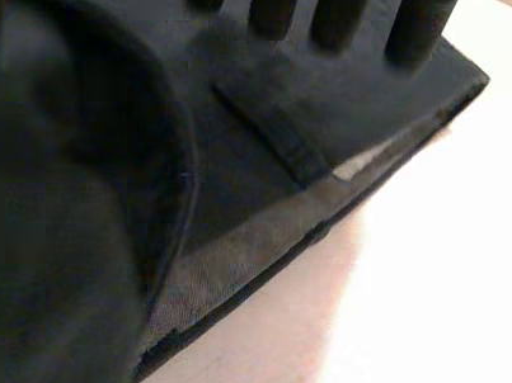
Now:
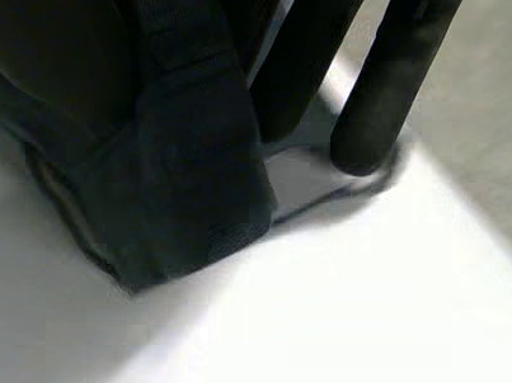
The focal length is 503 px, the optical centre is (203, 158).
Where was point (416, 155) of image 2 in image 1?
out of view
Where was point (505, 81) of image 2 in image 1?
out of view
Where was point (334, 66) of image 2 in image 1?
out of view
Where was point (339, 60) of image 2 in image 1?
out of view
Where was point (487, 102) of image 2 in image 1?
out of view
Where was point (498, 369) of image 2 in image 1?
out of view
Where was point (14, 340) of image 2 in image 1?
out of view
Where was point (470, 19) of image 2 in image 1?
out of view
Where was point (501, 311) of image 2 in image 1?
out of view
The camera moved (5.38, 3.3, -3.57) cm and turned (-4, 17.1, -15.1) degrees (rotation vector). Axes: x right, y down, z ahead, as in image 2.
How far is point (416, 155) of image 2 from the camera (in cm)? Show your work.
Same point in image 1: out of view, so can't triangulate
Depth ≈ 59.3 cm
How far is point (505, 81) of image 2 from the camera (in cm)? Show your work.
Same point in image 1: out of view, so can't triangulate
Depth ≈ 56.6 cm
